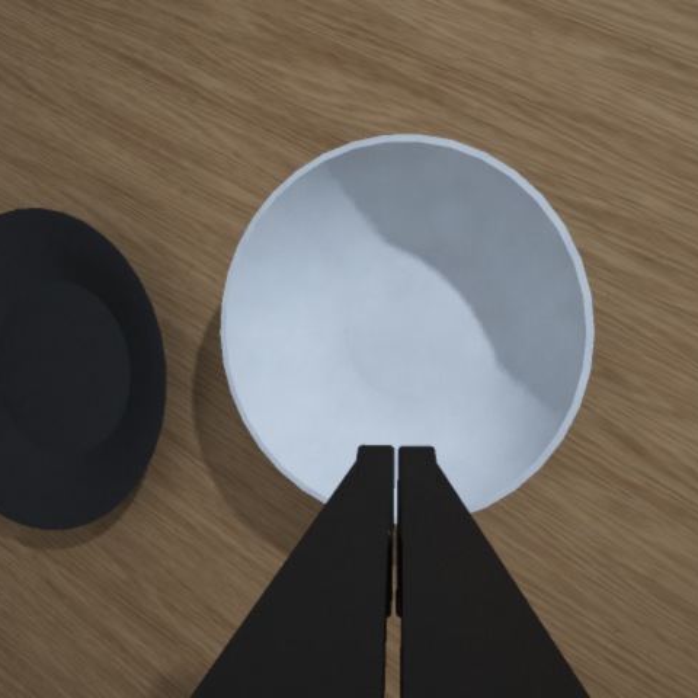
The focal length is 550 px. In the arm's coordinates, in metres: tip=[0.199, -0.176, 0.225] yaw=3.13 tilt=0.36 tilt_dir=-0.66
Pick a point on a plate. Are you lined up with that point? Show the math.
Plate: pixel (44, 368)
Going straight down, the gripper lands at: (485, 392)
Gap right in the picture ≈ -0.283 m
Gap up in the picture ≈ -0.001 m
Picture right, in the arm's axes = (cos(yaw), sin(yaw)) = (cos(3.13), sin(3.13)) = (-1.000, 0.012)
Picture up, in the arm's axes = (-sin(yaw), cos(yaw)) = (-0.012, -1.000)
Move = gap right * picture right + gap up * picture up = -0.283 * (-1.000, 0.012) + (-0.001) * (-0.012, -1.000) = (0.283, -0.002) m
Goal = tip + move = (0.199, -0.176) + (0.283, -0.002) = (0.482, -0.178) m
Length of the move = sqrt(0.283^2 + (-0.002)^2) = 0.283 m
Lined up (within 0.02 m)? 0.283 >= 0.02, so no
